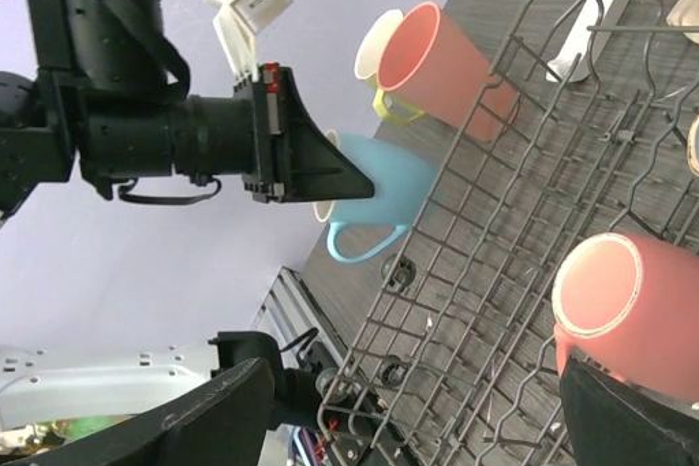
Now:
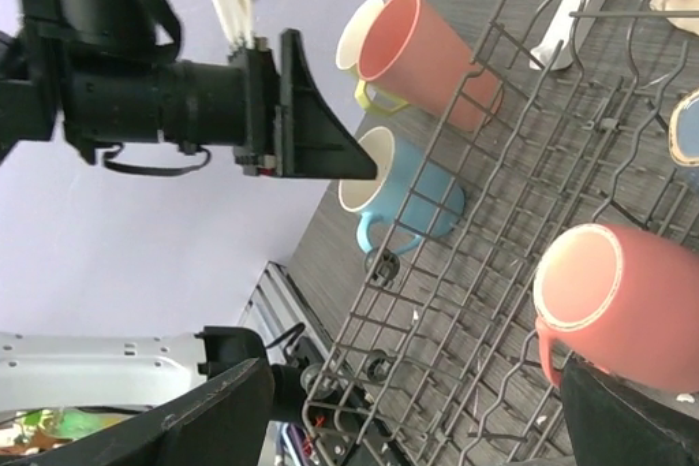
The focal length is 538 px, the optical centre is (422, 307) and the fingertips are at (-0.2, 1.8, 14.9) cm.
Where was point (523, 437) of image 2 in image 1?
[537, 444]
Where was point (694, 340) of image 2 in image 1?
out of view
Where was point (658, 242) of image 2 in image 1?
[676, 252]
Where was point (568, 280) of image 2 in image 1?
[587, 289]
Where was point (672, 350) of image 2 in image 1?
[689, 358]
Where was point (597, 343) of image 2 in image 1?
[614, 351]
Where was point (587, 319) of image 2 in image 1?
[606, 326]
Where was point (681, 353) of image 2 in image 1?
[698, 361]
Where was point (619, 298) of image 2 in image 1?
[638, 306]
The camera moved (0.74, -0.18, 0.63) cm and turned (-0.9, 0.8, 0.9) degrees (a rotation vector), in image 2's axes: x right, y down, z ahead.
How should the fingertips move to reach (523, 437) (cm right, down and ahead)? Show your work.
Match in image 1: (537, 444)
Lens distortion: small
Corrected for the turn = (537, 444) rotated by (0.9, -0.8, -0.9) degrees = (531, 433)
Disparity in x = 531 − 523 = 8 px, too small to triangulate
Estimated depth ≈ 39.6 cm
Right of the camera = (x − centre x) × depth / focal length = (523 − 422) × 39.6 / 538 = 7.4 cm
Down from the camera = (y − centre y) × depth / focal length = (437 − 307) × 39.6 / 538 = 9.6 cm
From the fingertips = (right, down, depth) − fingertips = (7.4, 9.6, 39.6) − (-0.2, 1.8, 14.9) = (7.6, 7.8, 24.7) cm
Would closing now pinch that exact spot? no
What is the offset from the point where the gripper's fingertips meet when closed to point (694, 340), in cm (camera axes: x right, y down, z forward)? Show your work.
Match in image 1: out of view, so can't triangulate
Estimated depth ≈ 27.1 cm
Right of the camera = (x − centre x) × depth / focal length = (694 − 422) × 27.1 / 538 = 13.7 cm
Down from the camera = (y − centre y) × depth / focal length = (340 − 307) × 27.1 / 538 = 1.7 cm
From the fingertips = (right, down, depth) − fingertips = (13.7, 1.7, 27.1) − (-0.2, 1.8, 14.9) = (13.9, -0.1, 12.2) cm
Would closing now pinch that exact spot? no
